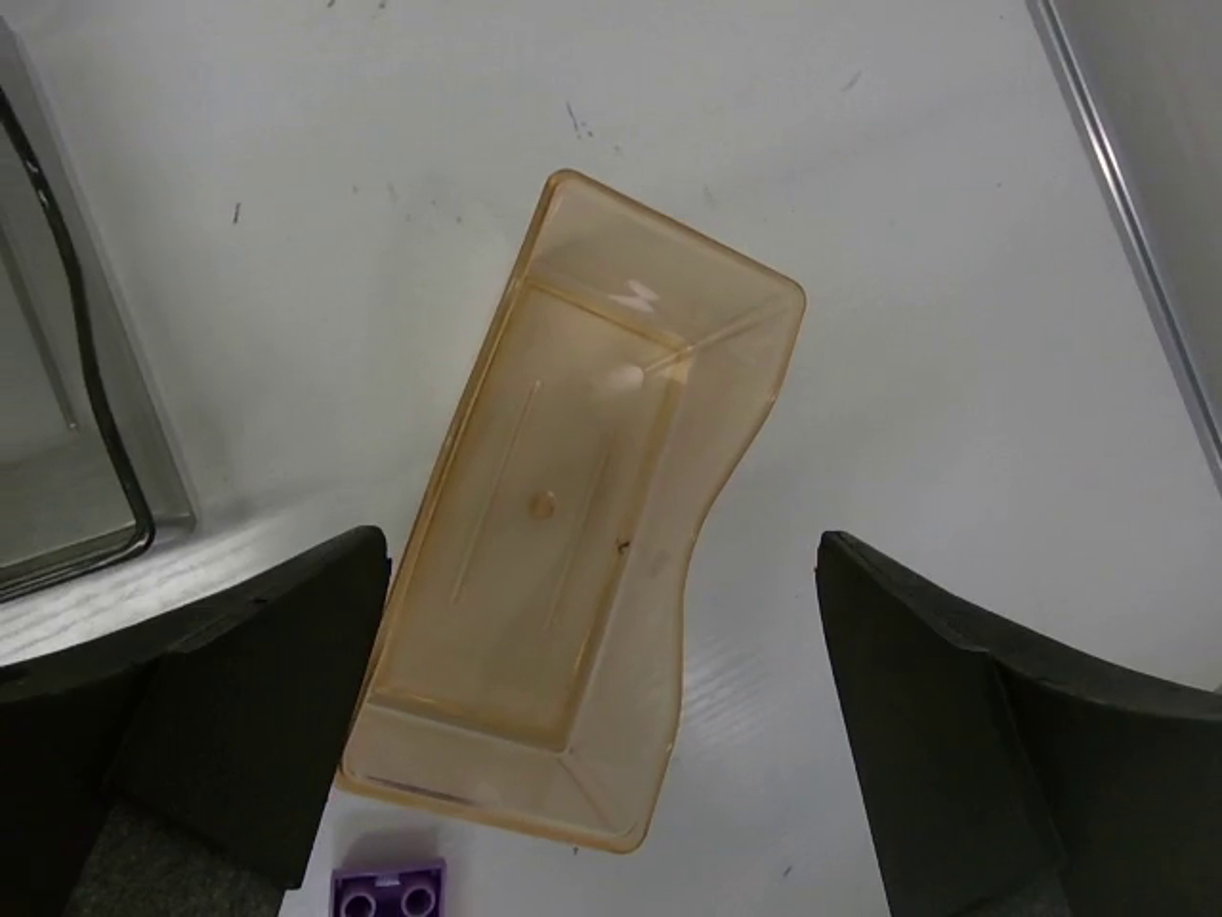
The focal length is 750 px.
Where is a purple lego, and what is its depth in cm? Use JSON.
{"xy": [413, 889], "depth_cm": 21.1}
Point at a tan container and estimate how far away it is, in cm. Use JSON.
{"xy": [524, 696], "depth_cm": 24.3}
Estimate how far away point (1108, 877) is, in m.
0.063
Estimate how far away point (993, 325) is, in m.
0.320
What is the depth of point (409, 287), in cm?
24.1
